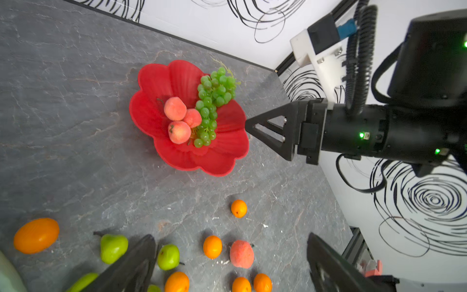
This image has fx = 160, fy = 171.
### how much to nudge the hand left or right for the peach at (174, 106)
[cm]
Left by 10.6 centimeters.

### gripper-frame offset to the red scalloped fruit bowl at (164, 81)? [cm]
Left by 14.0 centimeters, then up by 4.9 centimeters, then forward by 30.2 centimeters.

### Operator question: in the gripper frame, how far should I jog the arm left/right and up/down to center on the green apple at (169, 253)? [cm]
Left by 8.8 centimeters, then down by 14.3 centimeters.

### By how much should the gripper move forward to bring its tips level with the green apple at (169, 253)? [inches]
3.2 inches.

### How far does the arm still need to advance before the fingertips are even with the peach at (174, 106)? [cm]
24.1 centimeters.

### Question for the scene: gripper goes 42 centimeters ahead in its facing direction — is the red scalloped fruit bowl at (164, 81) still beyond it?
Nope.

